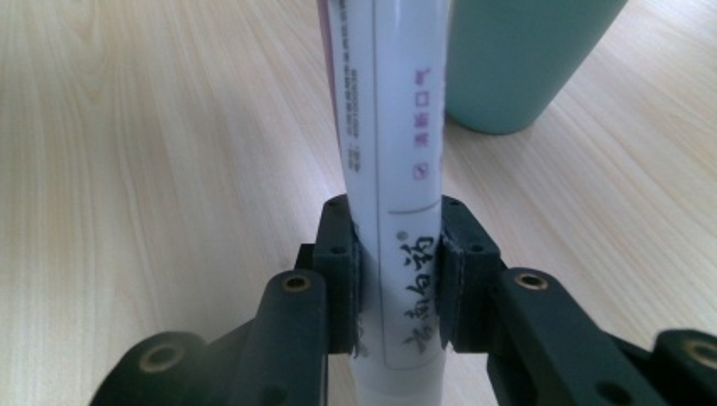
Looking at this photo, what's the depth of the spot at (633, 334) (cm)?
Maybe 17.4 centimeters.
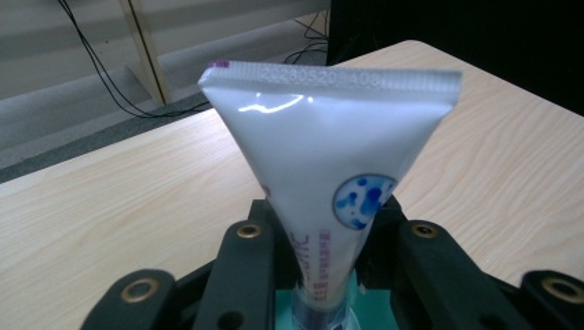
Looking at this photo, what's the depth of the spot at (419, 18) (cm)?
Maybe 119.9 centimeters.
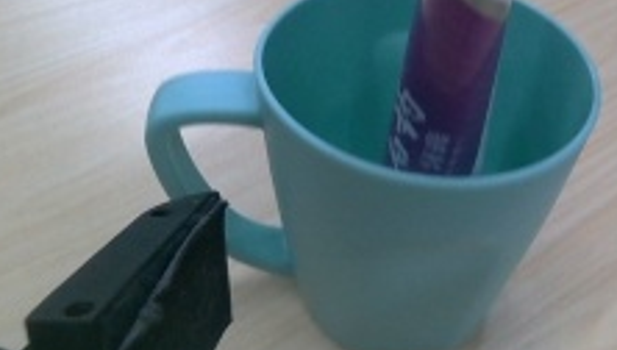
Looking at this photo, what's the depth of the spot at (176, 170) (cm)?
Maybe 17.0 centimeters.
